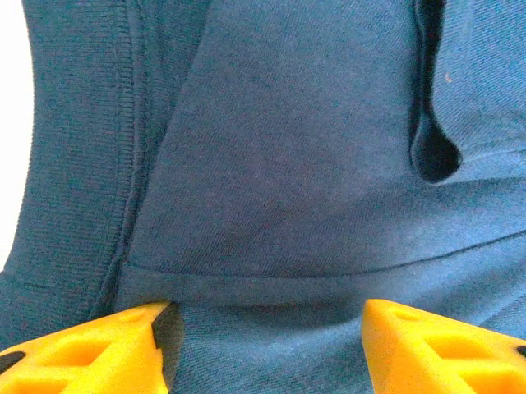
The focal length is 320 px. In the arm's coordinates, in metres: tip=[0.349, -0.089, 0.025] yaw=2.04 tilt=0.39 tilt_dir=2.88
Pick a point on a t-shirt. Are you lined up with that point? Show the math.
T-shirt: pixel (288, 164)
Spot straight below the gripper: (268, 316)
Offset right in the image ≈ 0.005 m
Offset up in the image ≈ 0.043 m
Image right, in the arm's axes = (cos(yaw), sin(yaw)) = (cos(2.04), sin(2.04)) = (-0.452, 0.892)
Image up, in the arm's axes = (-sin(yaw), cos(yaw)) = (-0.892, -0.452)
Move = offset right × image right + offset up × image up = 0.005 × (-0.452, 0.892) + 0.043 × (-0.892, -0.452) = (-0.041, -0.015) m
Goal = tip + move = (0.349, -0.089) + (-0.041, -0.015) = (0.308, -0.104) m
Length of the move = √((-0.041)² + (-0.015)²) = 0.044 m
Lined up (within 0.02 m)? 0.044 ≥ 0.02, so no
